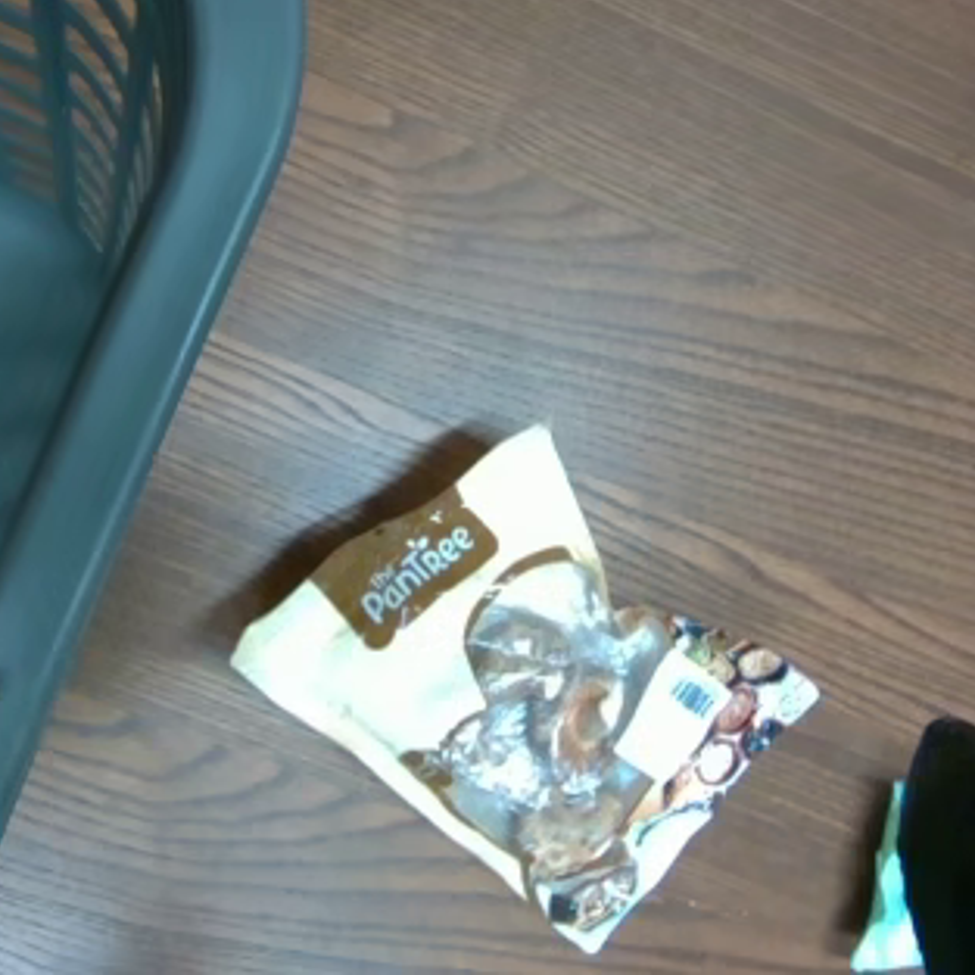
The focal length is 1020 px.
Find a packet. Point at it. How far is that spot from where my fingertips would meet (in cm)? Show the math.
Where the fingertips would meet: at (347, 776), depth ~ 9.5 cm
Packet: at (556, 714), depth ~ 41.6 cm
Forward = object depth - fingertip depth = 41.6 - 9.5 = 32.1 cm
Right of the fingertips ~ 8.2 cm
Down from the fingertips ~ 8.8 cm
Total distance = sqrt(forward**2 + right**2 + down**2) = sqrt(32.1**2 + 8.2**2 + 8.8**2) = 34.3 cm
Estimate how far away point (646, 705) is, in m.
0.422
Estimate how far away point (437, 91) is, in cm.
45.7
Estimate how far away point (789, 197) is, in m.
0.482
